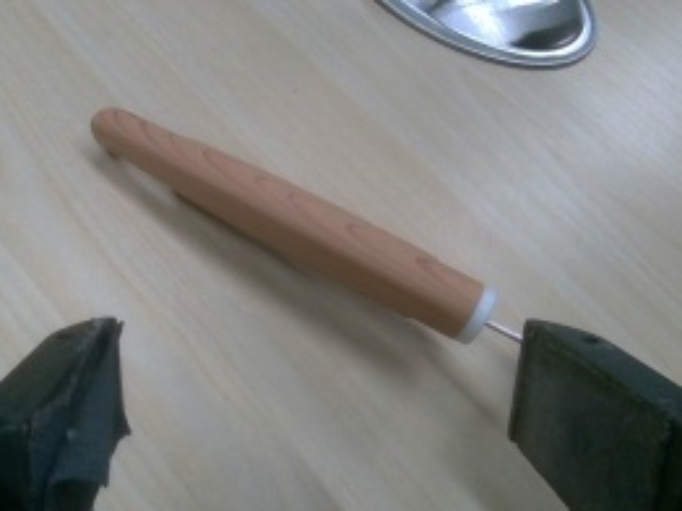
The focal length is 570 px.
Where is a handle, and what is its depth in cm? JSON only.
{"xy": [290, 220], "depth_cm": 14.9}
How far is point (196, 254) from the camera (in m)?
0.166
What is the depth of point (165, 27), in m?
0.212
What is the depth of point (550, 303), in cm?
19.2
